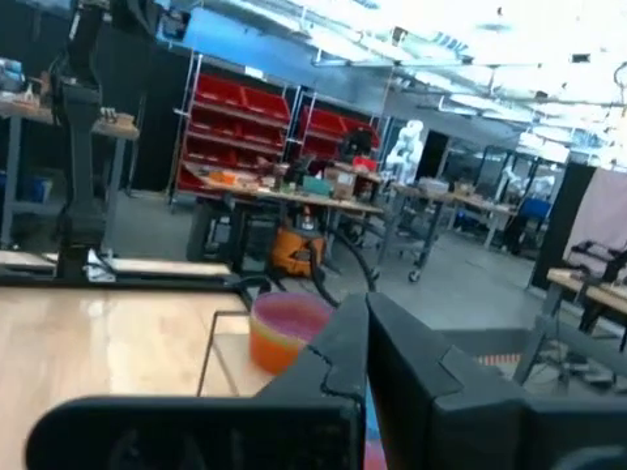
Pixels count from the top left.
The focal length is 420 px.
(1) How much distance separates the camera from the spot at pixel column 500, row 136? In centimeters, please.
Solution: 588
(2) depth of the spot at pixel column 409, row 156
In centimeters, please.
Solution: 381
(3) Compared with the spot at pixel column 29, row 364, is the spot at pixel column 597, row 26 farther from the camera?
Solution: Yes
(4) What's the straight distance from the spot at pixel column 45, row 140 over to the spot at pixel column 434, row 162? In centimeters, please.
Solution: 452
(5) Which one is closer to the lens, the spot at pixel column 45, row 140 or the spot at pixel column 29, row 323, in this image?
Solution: spot at pixel column 29, row 323
